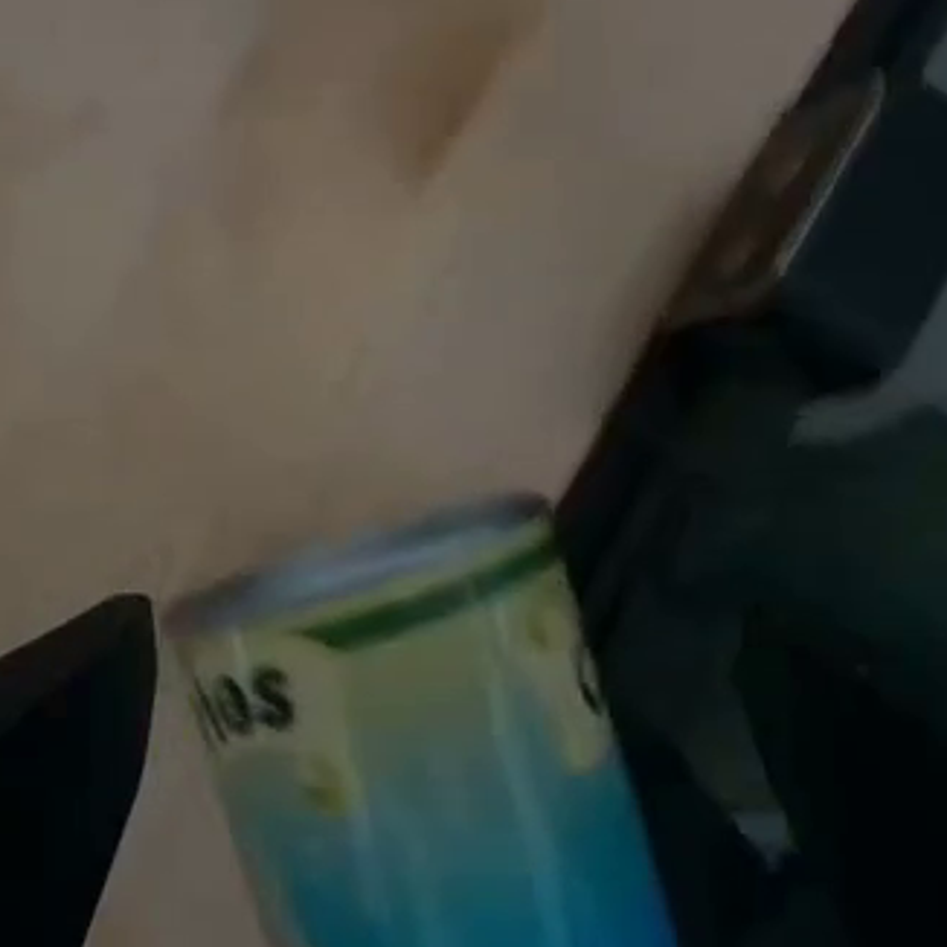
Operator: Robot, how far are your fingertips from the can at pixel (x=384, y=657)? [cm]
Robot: 3.5
